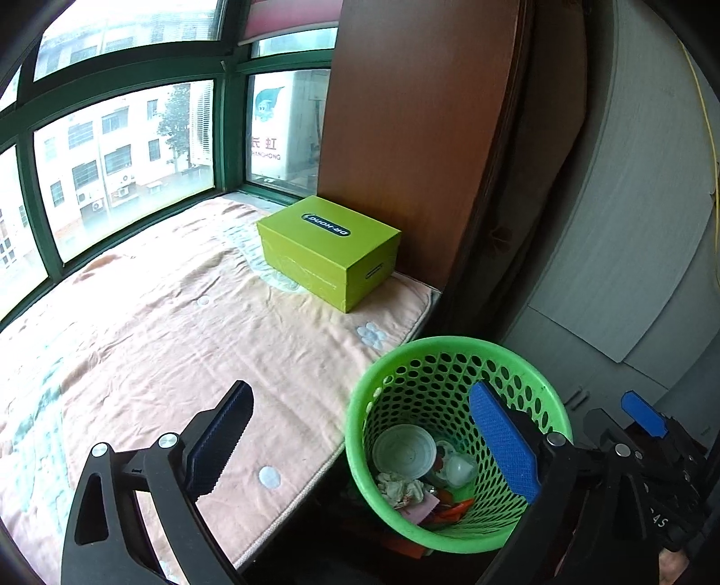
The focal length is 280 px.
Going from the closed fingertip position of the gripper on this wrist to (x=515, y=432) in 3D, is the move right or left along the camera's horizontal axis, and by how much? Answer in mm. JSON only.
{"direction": "right", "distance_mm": 52}

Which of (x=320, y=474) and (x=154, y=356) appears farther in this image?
(x=154, y=356)

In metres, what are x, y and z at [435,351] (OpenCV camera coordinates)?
(0.099, 0.059, 0.350)

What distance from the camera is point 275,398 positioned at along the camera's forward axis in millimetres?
303

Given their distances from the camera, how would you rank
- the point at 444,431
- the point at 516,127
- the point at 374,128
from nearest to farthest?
the point at 374,128, the point at 444,431, the point at 516,127

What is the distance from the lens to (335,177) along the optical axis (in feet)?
1.578

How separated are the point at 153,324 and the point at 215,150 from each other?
63.1 cm

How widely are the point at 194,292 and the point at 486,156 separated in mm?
515

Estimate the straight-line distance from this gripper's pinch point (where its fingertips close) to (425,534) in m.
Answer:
0.168

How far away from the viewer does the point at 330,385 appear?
32.5 cm

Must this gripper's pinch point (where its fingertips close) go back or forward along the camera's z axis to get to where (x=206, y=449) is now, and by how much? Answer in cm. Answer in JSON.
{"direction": "back", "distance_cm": 6.2}

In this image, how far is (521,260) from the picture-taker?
2.279ft

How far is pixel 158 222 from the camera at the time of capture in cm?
60.7

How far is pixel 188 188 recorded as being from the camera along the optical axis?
2.267 feet

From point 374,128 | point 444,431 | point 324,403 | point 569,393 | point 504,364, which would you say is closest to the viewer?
point 324,403

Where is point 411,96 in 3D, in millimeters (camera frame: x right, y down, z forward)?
(79, -319, 328)

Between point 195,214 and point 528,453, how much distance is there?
2.691 feet

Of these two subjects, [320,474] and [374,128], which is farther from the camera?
[374,128]

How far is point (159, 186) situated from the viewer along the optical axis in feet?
1.955

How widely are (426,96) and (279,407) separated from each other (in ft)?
1.540

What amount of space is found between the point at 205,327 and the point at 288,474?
0.247 meters

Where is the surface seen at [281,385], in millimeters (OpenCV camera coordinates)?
(-94, 96, 317)

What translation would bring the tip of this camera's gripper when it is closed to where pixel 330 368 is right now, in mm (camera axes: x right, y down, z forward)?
(-36, 44, 214)

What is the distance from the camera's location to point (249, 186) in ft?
2.615

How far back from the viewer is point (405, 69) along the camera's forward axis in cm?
30.3

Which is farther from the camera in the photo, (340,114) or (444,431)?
(444,431)

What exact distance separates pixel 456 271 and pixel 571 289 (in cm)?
34.8
